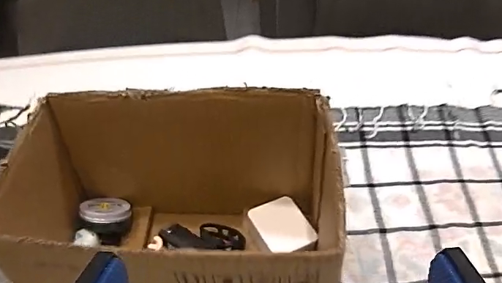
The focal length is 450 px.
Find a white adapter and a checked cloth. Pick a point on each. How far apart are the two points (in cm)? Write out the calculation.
White adapter: pixel (281, 225), depth ≈ 38.2 cm
Checked cloth: pixel (453, 215), depth ≈ 42.9 cm
Offset in the image plane ≈ 17.5 cm
Depth offset = 42.9 - 38.2 = 4.7 cm
Straight-line distance = √(offset in the image plane² + depth offset²) = √(17.5² + 4.7²) = 18.1 cm
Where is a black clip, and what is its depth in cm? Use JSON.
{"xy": [203, 237], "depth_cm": 39.9}
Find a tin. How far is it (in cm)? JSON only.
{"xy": [105, 213], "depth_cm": 37.6}
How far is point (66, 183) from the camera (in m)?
0.375
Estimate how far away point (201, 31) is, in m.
0.703
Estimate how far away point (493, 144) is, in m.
0.509
